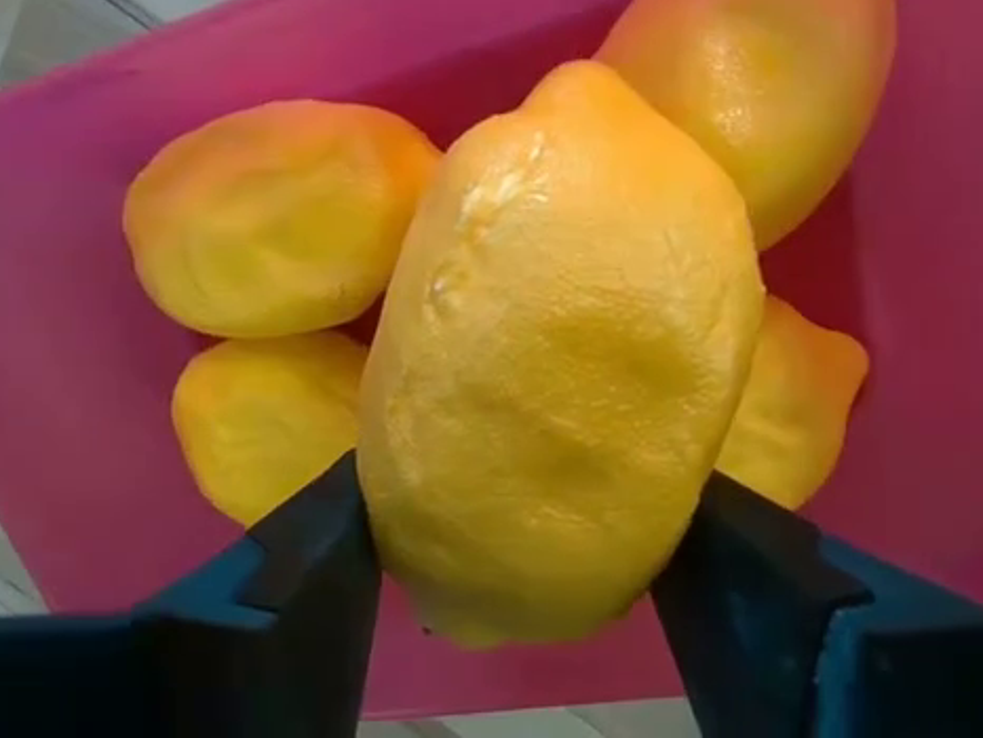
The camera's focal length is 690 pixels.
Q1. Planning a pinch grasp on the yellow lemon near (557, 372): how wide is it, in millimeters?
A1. 40 mm

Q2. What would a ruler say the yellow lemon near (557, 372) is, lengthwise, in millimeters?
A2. 68 mm

